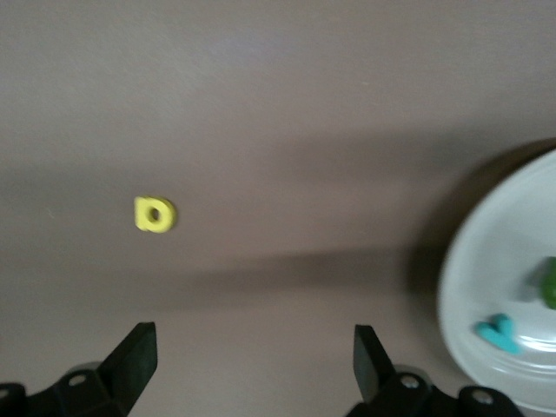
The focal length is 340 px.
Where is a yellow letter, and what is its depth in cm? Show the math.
Position in the image: (155, 212)
Edge pixels: (135, 214), (176, 214)
Size in the image = 176 - 135 = 41 px
Physical size ≈ 2.9 cm
Depth = focal length * physical size / size in the image = 340 * 2.9 / 41 = 24.0 cm
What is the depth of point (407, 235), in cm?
23.3
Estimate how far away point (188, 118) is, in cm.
22.2
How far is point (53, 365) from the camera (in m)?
0.294
